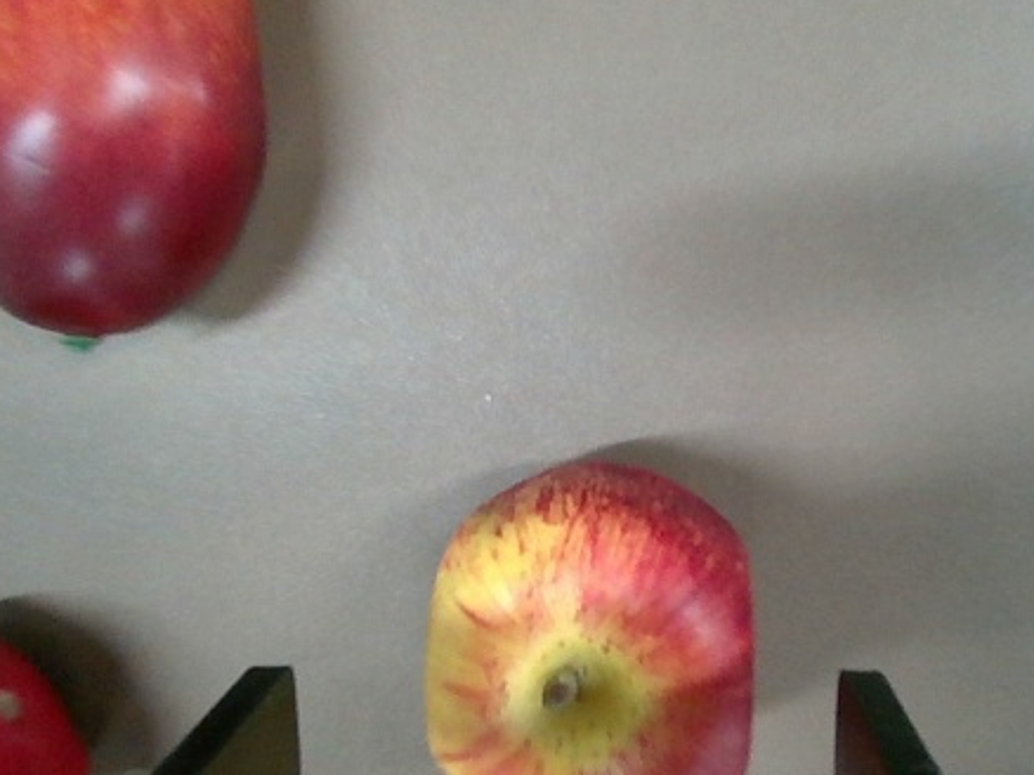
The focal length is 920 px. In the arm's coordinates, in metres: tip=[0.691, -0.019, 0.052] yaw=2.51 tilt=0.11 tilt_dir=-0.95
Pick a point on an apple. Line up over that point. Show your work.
Apple: at (589, 655)
Spot straight below the gripper: (566, 720)
Offset right in the picture: about 0.005 m
Offset up in the picture: about 0.012 m
Picture right, in the arm's axes = (cos(yaw), sin(yaw)) = (cos(2.51), sin(2.51)) = (-0.807, 0.590)
Picture up, in the arm's axes = (-sin(yaw), cos(yaw)) = (-0.590, -0.807)
Move = offset right * picture right + offset up * picture up = 0.005 * (-0.807, 0.590) + 0.012 * (-0.590, -0.807) = (-0.011, -0.007) m
Goal = tip + move = (0.691, -0.019) + (-0.011, -0.007) = (0.680, -0.026) m
Length of the move = sqrt((-0.011)^2 + (-0.007)^2) = 0.013 m
Lined up before moving (within 0.02 m)? 0.013 < 0.02, so yes
